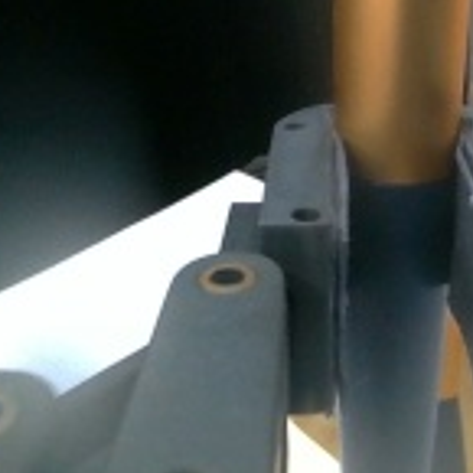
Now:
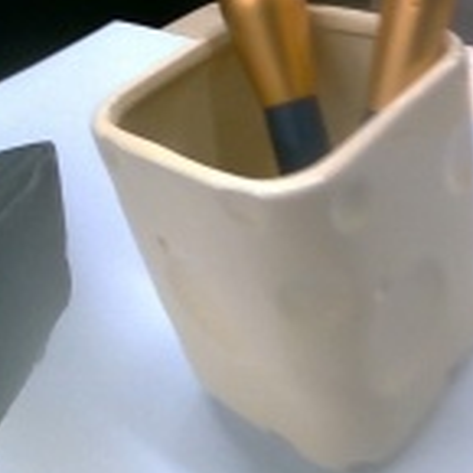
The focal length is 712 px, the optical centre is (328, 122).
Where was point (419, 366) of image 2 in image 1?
out of view
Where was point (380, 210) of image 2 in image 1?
out of view
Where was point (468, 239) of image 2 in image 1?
out of view
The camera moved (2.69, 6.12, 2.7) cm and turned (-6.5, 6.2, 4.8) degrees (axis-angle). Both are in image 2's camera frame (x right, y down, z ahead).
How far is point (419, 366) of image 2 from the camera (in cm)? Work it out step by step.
Match in image 1: out of view, so can't triangulate
Depth by eye: about 19.6 cm
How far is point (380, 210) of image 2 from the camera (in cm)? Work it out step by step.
Match in image 1: out of view, so can't triangulate
Depth by eye: about 16.0 cm
